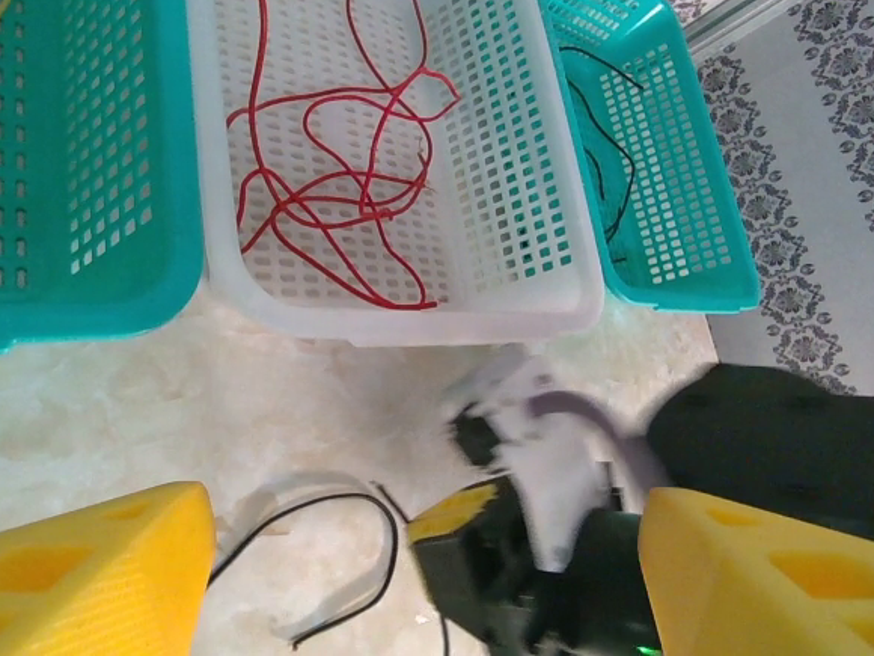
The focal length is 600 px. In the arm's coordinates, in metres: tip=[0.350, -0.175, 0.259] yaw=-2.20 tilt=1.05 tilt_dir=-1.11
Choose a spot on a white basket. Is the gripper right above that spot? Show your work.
White basket: at (498, 237)
Spot straight below the gripper: (84, 543)
Gap right in the picture ≈ 0.220 m
Gap up in the picture ≈ 0.217 m
Picture right, in the arm's axes = (cos(yaw), sin(yaw)) = (cos(-2.20), sin(-2.20)) = (-0.589, -0.808)
Picture up, in the arm's axes = (-sin(yaw), cos(yaw)) = (0.808, -0.589)
Move = gap right * picture right + gap up * picture up = 0.220 * (-0.589, -0.808) + 0.217 * (0.808, -0.589) = (0.046, -0.306) m
New position = tip + move = (0.350, -0.175) + (0.046, -0.306) = (0.396, -0.481) m
Length of the move = sqrt(0.046^2 + (-0.306)^2) = 0.309 m
Lined up (within 0.02 m)? 0.309 >= 0.02, so no
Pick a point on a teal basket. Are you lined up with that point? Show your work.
Teal basket: at (76, 222)
Spot straight below the gripper: (84, 543)
Gap right in the picture ≈ -0.040 m
Gap up in the picture ≈ 0.142 m
Picture right, in the arm's axes = (cos(yaw), sin(yaw)) = (cos(-2.20), sin(-2.20)) = (-0.589, -0.808)
Picture up, in the arm's axes = (-sin(yaw), cos(yaw)) = (0.808, -0.589)
Move = gap right * picture right + gap up * picture up = -0.040 * (-0.589, -0.808) + 0.142 * (0.808, -0.589) = (0.138, -0.051) m
New position = tip + move = (0.350, -0.175) + (0.138, -0.051) = (0.488, -0.226) m
Length of the move = sqrt(0.138^2 + (-0.051)^2) = 0.147 m
Lined up (within 0.02 m)? 0.147 >= 0.02, so no
